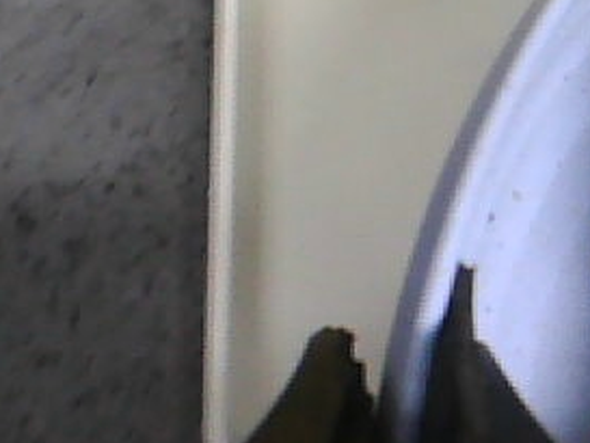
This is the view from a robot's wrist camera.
- Locate the tray with one point.
- column 331, row 113
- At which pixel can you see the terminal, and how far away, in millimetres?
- I can't tell, because I don't see any terminal.
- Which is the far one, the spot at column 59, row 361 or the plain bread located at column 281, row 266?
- I'd need a view that shows the plain bread, and this one doesn't.
